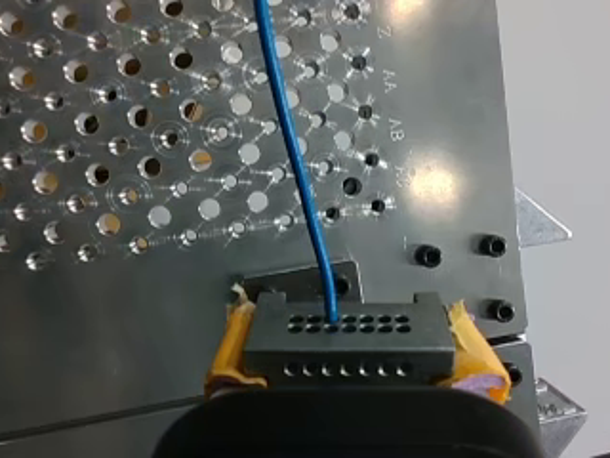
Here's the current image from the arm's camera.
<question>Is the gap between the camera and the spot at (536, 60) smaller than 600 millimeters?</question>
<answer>Yes.</answer>
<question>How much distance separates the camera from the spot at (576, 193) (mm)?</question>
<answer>286 millimeters.</answer>
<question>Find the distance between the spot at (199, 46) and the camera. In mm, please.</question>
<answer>233 millimeters.</answer>
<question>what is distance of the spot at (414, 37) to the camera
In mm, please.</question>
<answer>240 millimeters.</answer>
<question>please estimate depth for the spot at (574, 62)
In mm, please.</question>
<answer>275 millimeters.</answer>
